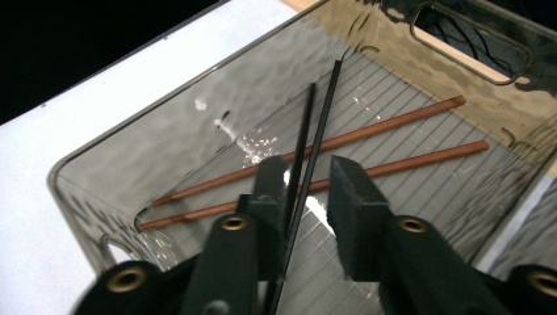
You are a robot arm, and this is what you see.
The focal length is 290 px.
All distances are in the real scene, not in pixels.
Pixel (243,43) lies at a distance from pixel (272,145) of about 12.2 centimetres.
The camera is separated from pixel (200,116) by 18.1 centimetres.
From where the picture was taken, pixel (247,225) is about 6.8 centimetres away.
